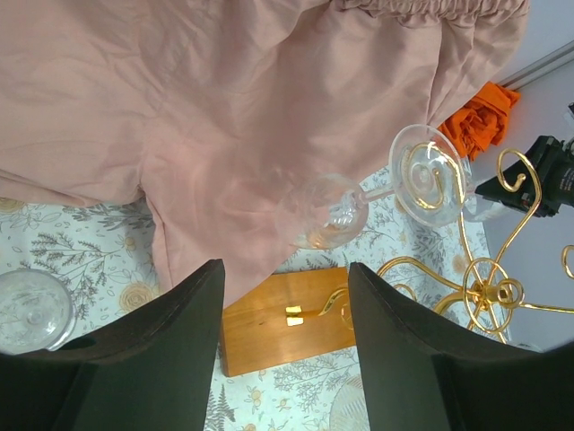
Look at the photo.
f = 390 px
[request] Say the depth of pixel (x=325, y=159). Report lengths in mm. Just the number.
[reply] 385
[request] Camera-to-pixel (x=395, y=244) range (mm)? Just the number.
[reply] 694
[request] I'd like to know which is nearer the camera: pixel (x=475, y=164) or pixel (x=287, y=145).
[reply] pixel (x=287, y=145)
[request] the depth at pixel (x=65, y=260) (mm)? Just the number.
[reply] 435
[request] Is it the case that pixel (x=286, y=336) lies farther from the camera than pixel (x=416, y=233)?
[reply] no
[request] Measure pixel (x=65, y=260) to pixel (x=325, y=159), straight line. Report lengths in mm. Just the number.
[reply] 312
